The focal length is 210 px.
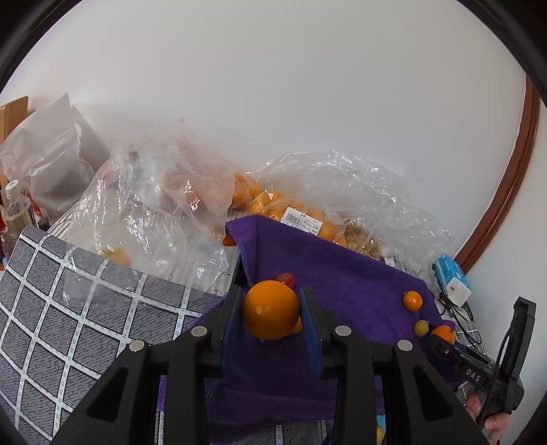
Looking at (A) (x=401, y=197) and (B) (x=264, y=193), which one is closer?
(B) (x=264, y=193)

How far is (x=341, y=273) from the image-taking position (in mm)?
278

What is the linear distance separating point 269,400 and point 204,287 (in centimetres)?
11.7

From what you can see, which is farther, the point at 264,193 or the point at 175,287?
the point at 264,193

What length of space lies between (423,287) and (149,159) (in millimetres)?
458

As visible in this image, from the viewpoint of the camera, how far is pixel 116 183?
17.4 centimetres

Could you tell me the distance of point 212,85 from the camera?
0.906 feet

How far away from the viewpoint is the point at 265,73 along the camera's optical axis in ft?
0.881

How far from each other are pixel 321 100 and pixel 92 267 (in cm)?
39.2

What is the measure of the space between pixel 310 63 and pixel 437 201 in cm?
43.3

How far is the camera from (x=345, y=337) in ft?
0.233

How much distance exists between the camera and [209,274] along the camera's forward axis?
0.188 meters

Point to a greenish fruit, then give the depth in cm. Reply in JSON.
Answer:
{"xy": [421, 328], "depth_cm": 22.5}

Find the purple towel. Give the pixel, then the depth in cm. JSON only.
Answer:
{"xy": [342, 274], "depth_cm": 27.8}

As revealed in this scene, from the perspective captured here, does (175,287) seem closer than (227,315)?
No

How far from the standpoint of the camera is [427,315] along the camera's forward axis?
0.258 metres

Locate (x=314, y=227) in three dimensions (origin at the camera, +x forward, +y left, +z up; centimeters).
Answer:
(30.3, -6.4, 1.4)

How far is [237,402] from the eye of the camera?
0.302 feet

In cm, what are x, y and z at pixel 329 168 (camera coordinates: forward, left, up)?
(30.4, -9.2, 10.7)
